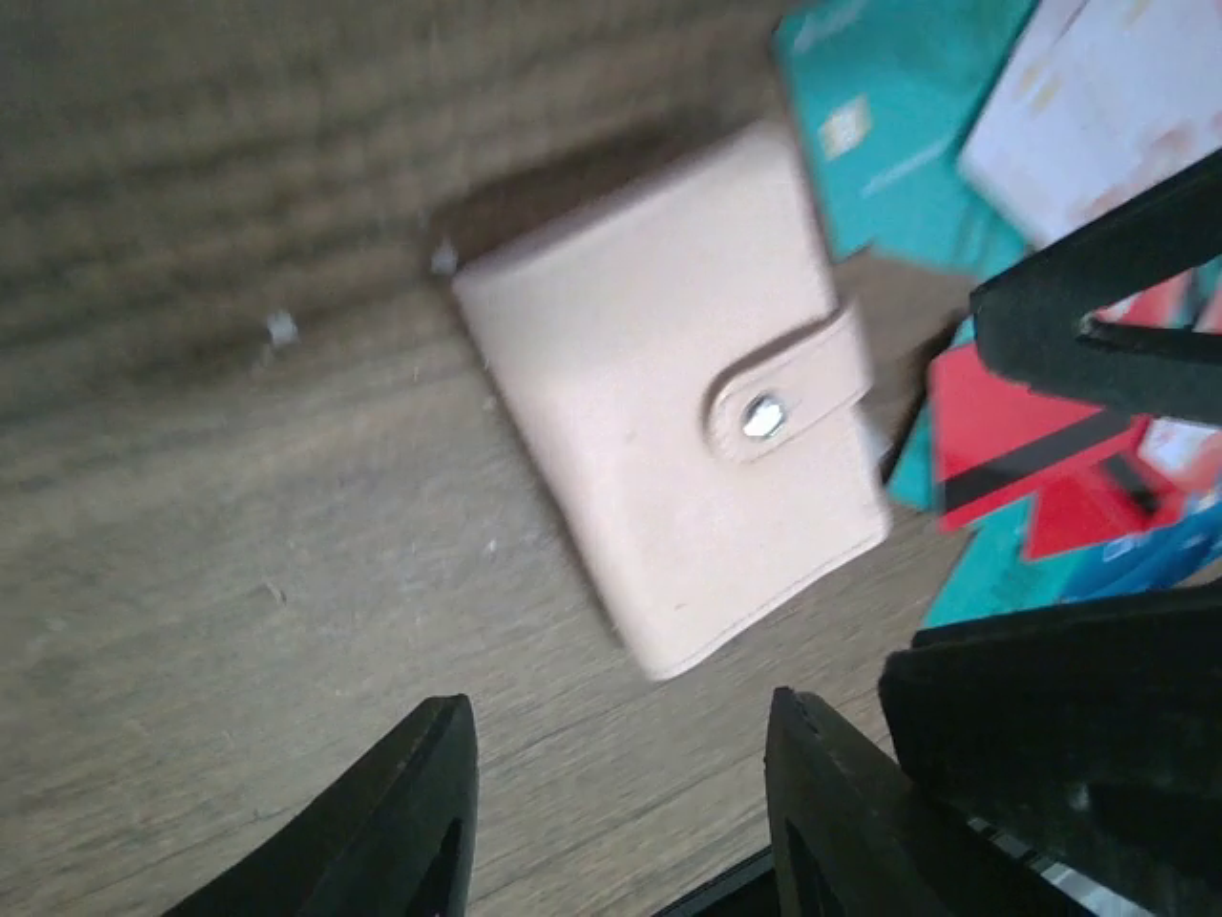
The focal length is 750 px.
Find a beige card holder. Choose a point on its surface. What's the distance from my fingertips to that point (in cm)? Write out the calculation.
Where the fingertips would meet: pixel (623, 737), depth ≈ 9.5 cm
Beige card holder: pixel (673, 348), depth ≈ 15.2 cm
Ahead = object depth - fingertip depth = 15.2 - 9.5 = 5.7 cm
Right of the fingertips ≈ 1.0 cm
Down from the fingertips ≈ -5.8 cm
Total distance = √(ahead² + right² + down²) = √(5.7² + 1.0² + (-5.8)²) = 8.2 cm
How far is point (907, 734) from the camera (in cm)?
6.4
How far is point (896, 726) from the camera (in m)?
0.065
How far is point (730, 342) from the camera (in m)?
0.157
